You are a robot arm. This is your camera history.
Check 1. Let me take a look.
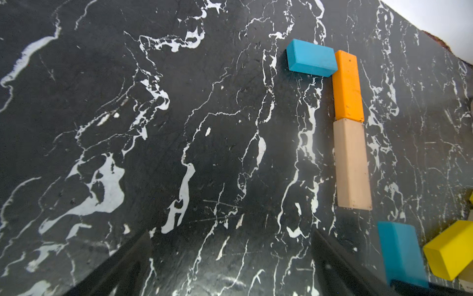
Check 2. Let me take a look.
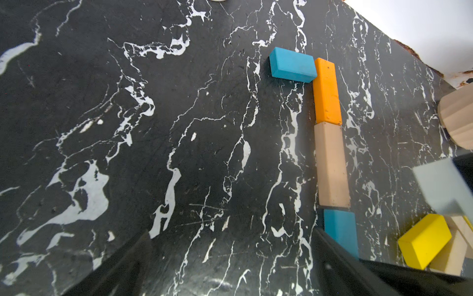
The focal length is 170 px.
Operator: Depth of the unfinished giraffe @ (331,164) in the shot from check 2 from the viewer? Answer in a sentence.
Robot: The camera's distance to the unfinished giraffe @ (331,164) in the shot from check 2 comes out to 7.3 inches.
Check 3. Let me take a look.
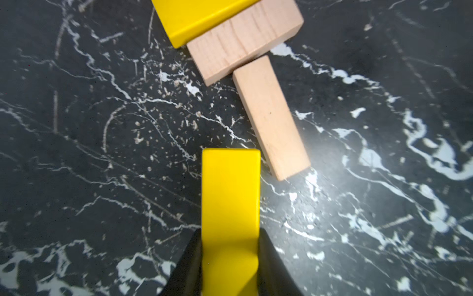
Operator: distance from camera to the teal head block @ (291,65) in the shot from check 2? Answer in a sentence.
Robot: The distance between the lens and the teal head block @ (291,65) in the shot from check 2 is 7.9 inches.
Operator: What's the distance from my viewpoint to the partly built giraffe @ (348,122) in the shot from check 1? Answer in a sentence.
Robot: Seen from the camera, the partly built giraffe @ (348,122) in the shot from check 1 lies at a depth of 7.3 inches.
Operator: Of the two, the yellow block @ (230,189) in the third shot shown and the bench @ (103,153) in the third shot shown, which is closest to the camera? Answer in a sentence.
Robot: Of the yellow block @ (230,189) in the third shot shown and the bench @ (103,153) in the third shot shown, the camera is closer to the yellow block.
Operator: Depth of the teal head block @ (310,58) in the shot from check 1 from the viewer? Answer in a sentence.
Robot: The depth at the teal head block @ (310,58) in the shot from check 1 is 7.5 inches.
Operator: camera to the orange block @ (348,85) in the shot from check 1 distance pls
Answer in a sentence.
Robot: The camera sees the orange block @ (348,85) in the shot from check 1 at a depth of 7.9 inches.
